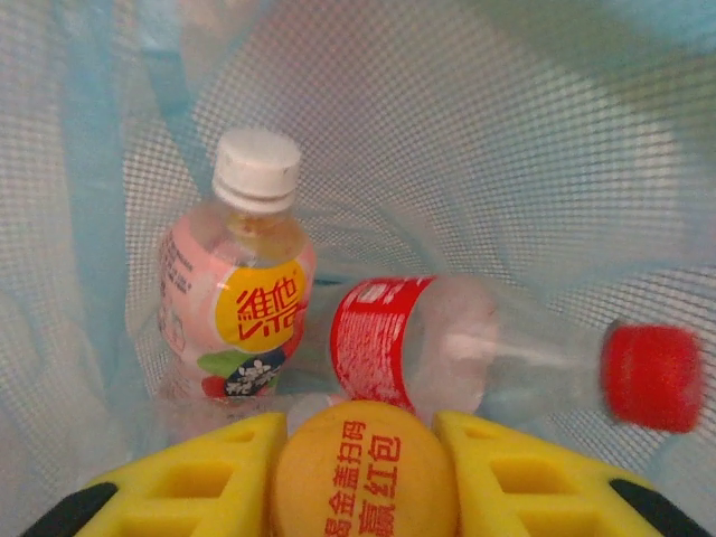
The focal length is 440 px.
Query: Based on the photo, which is farther from the gripper's fingertips: the pink-label bottle at <237, 303> or the orange bottle at <364, 476>?
Result: the pink-label bottle
Query: Would a straight-line move of 0.1 m from the gripper's fingertips be too short to reach the red-label bottle at <448, 352>?
Result: nope
